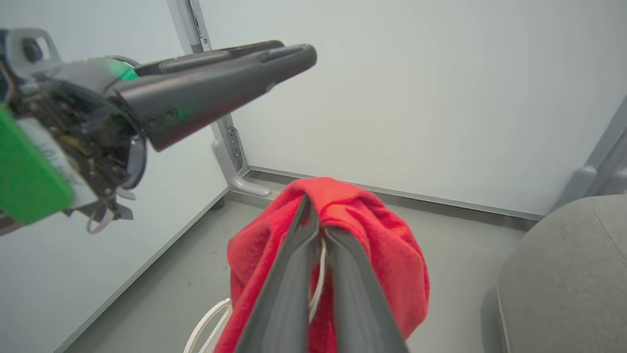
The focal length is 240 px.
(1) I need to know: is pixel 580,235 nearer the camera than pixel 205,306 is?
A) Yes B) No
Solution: A
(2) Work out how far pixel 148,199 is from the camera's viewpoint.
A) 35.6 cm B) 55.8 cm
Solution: B
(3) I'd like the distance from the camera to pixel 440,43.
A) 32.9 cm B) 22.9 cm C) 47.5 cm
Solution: C
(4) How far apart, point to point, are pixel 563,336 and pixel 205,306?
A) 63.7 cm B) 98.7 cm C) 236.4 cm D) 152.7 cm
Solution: A
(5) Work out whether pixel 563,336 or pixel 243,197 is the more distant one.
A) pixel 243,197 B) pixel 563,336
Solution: A
